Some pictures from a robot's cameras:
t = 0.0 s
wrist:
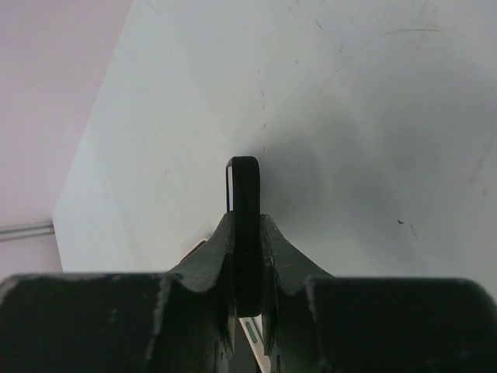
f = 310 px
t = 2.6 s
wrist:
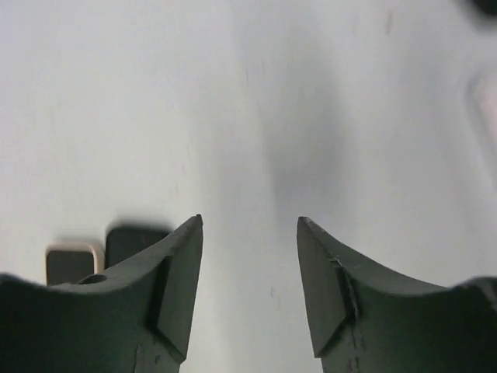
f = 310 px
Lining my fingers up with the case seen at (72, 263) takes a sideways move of 0.18 metres left.
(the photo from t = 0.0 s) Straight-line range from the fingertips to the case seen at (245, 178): 0.02 metres.
